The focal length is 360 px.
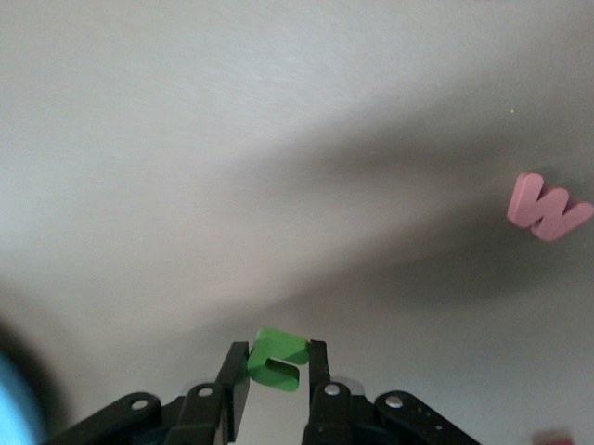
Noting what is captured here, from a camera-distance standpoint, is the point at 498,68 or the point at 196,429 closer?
the point at 196,429

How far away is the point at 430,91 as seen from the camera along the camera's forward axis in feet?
0.530

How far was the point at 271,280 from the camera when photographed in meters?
0.198

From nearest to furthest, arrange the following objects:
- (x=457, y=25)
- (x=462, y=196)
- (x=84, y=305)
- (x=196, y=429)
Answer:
(x=196, y=429)
(x=457, y=25)
(x=462, y=196)
(x=84, y=305)

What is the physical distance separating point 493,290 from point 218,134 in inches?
6.36

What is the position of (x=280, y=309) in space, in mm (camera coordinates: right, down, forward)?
(-11, 46, 202)

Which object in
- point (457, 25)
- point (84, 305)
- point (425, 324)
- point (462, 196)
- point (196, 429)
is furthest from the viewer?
point (84, 305)

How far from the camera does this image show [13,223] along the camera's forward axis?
0.205 metres

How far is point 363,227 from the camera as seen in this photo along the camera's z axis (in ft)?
0.602

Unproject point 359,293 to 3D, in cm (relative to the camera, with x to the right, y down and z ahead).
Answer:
(3.2, 3.6, 19.4)

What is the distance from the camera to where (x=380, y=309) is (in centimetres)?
19.6

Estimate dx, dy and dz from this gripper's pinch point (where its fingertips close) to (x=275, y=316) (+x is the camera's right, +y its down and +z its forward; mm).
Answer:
(-4, -11, 40)

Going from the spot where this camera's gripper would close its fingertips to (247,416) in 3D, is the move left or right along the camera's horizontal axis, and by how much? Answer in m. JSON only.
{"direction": "left", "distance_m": 0.023}

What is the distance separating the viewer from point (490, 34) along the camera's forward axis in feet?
0.500

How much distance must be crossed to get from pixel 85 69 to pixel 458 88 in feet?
0.582

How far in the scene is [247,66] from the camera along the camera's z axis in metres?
0.167

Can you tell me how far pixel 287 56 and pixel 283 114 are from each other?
0.085 ft

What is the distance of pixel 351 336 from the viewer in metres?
0.202

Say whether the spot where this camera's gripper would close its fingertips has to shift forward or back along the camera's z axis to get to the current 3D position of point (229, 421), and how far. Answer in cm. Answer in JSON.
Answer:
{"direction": "back", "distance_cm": 3.9}

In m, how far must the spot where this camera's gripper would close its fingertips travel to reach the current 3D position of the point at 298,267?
0.051

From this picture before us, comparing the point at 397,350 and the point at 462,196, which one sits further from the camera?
the point at 397,350

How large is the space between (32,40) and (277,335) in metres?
0.184

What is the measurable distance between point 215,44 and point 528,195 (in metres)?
0.160

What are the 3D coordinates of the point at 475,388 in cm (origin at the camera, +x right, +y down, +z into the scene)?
(10.0, 9.3, 20.4)

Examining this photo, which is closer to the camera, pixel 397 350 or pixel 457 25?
pixel 457 25

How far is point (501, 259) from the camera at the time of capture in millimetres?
180

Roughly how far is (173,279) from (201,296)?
19 millimetres
